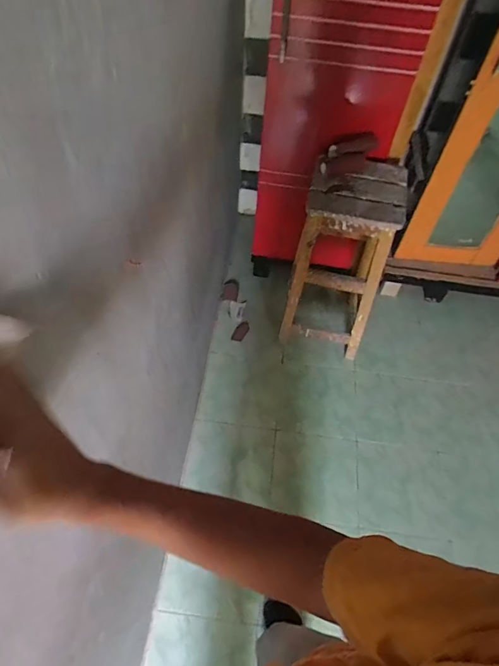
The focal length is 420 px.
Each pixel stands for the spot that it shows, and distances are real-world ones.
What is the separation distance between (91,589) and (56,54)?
2.530 feet

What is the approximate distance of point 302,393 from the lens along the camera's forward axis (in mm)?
1617

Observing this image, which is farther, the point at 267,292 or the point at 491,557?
the point at 267,292

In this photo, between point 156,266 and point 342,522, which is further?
point 342,522

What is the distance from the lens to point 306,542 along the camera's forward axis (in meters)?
0.39

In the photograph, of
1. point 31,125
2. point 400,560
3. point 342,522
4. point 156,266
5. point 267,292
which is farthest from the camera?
point 267,292

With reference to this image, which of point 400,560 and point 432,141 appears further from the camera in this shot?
point 432,141

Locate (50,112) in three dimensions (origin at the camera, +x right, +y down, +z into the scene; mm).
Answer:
(-184, -204, 388)

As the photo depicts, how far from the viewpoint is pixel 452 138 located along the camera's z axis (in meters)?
1.39

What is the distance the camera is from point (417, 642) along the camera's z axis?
245 millimetres

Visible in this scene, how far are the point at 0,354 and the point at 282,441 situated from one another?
1236 millimetres

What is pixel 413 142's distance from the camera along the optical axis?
1635 mm

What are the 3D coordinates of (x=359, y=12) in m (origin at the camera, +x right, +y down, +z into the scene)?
(0.335, -0.980, 1.279)

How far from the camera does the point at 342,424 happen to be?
1.55 meters

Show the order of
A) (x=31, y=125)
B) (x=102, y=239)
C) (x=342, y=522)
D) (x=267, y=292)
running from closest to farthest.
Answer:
(x=31, y=125)
(x=102, y=239)
(x=342, y=522)
(x=267, y=292)

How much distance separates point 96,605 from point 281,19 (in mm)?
1398

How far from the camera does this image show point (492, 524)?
143.8 centimetres

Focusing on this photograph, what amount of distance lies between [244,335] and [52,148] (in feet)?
4.38

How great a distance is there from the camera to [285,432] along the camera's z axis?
1495mm

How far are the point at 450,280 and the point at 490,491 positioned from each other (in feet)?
2.77

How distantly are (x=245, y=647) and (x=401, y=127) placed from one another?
1598mm

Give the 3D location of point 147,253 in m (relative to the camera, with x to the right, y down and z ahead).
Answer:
(-0.187, -0.147, 0.768)

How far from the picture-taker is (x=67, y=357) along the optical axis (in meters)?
0.49
